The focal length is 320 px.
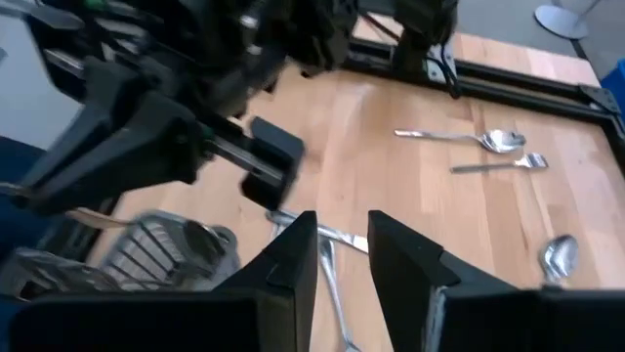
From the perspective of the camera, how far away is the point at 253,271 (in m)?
0.066

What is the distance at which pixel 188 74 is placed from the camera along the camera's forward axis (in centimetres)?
18.3

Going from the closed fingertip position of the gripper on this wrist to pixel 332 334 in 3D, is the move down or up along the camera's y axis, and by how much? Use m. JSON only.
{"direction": "down", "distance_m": 0.151}

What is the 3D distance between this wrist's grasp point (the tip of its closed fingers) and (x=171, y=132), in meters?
0.109

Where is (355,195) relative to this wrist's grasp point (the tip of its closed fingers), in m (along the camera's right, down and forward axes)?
(0.049, 0.011, 0.317)

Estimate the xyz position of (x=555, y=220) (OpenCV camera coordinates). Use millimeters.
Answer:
(343, 67, 444)

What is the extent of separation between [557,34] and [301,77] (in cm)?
262.5

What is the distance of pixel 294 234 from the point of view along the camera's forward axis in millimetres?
85

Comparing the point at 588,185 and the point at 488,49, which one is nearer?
the point at 588,185

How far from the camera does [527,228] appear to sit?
1.417 ft

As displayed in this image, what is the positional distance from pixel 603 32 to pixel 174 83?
3.285 metres

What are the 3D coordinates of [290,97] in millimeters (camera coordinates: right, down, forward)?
(-34, -121, 507)

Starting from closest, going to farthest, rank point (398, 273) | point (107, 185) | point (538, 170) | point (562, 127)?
point (398, 273) → point (107, 185) → point (538, 170) → point (562, 127)

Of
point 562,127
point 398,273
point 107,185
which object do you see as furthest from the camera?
point 562,127

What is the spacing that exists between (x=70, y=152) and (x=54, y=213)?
0.096ft

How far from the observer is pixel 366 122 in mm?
498

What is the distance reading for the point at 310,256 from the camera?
0.079m

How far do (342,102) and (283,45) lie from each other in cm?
27.1

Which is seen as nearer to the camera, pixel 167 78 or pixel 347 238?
pixel 167 78

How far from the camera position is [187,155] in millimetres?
180

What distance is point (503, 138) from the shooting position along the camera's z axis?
0.497 metres

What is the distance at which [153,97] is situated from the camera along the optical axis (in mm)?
163

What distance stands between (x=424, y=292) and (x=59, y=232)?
0.386m

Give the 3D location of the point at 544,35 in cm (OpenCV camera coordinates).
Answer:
(166.6, -98.2, 225.5)

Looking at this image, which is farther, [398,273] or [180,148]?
[180,148]

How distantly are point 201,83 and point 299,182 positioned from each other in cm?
25.4

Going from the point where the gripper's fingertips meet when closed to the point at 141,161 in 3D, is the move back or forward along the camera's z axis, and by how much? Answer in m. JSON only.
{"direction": "forward", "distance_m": 0.056}
